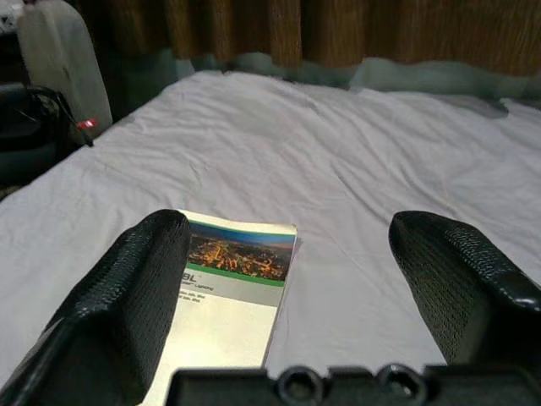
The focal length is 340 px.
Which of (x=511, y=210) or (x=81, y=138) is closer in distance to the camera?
(x=511, y=210)

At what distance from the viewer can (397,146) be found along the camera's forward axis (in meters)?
0.69

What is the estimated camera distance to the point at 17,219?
1.798 feet

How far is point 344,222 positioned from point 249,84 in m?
0.58

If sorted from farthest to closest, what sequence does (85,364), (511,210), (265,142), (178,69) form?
1. (178,69)
2. (265,142)
3. (511,210)
4. (85,364)

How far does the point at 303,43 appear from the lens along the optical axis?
2.977 ft

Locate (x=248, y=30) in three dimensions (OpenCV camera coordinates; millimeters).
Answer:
(-64, -473, 949)

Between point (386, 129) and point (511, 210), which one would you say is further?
point (386, 129)

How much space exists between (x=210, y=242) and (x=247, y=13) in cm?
71.6

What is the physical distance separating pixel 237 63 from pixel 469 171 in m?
0.71

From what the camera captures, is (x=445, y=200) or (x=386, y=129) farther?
(x=386, y=129)

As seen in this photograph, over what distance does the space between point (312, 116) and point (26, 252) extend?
2.011ft

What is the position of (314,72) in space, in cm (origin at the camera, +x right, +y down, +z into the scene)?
(12.4, -35.8, 96.0)

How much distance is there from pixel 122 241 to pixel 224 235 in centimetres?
42.4

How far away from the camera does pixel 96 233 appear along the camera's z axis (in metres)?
0.51

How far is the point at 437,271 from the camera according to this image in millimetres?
76

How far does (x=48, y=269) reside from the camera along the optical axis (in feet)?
1.50

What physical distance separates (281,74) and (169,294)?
0.99m

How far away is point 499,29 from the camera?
2.338ft

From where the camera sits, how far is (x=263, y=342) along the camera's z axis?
1.204ft

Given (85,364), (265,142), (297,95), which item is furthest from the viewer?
(297,95)

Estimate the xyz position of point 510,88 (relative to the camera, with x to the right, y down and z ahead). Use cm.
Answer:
(60.4, -28.0, 85.6)

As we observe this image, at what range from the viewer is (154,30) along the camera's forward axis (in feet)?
3.36
